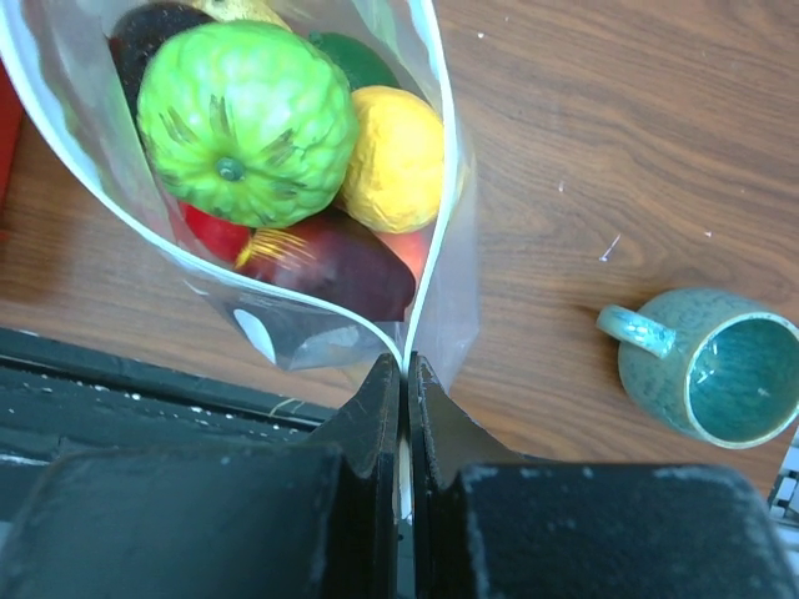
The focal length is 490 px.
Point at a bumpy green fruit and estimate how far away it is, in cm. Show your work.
Position in the image: (247, 121)
Edges: (141, 86), (350, 155)
Apparent size = sqrt((350 - 141)^2 + (155 - 86)^2) = 220 px
Real size: about 7.1 cm
Depth = focal length * real size / apparent size = 490 * 7.1 / 220 = 15.8 cm
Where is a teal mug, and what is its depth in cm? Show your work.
Position in the image: (697, 340)
Edges: (697, 288), (697, 438)
Apparent size = 438 - 288 = 150 px
Real size: about 10.1 cm
Depth = focal length * real size / apparent size = 490 * 10.1 / 150 = 33.0 cm
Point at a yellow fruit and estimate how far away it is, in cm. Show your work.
Position in the image: (395, 171)
Edges: (385, 232), (403, 90)
Apparent size = sqrt((403 - 385)^2 + (232 - 90)^2) = 143 px
Real size: about 5.8 cm
Depth = focal length * real size / apparent size = 490 * 5.8 / 143 = 19.9 cm
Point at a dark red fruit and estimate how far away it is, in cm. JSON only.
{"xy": [328, 258], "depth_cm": 20.0}
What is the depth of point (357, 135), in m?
0.183
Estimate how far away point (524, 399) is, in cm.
38.2
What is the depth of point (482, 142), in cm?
34.6
